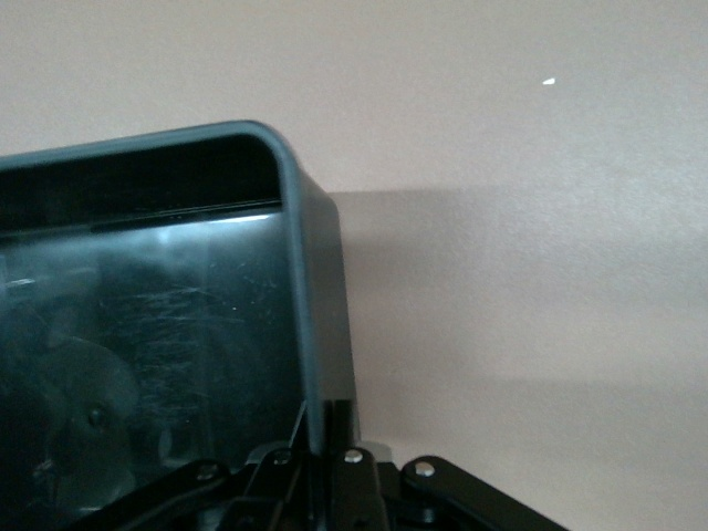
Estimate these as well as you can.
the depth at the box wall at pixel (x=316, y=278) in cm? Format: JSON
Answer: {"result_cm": 13.6}
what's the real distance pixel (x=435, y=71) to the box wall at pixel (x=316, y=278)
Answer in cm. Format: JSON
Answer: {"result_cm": 12.3}
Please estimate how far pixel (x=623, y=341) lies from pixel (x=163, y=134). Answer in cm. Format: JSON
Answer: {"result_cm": 20.3}
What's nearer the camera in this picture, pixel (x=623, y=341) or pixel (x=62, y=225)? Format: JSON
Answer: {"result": "pixel (x=623, y=341)"}
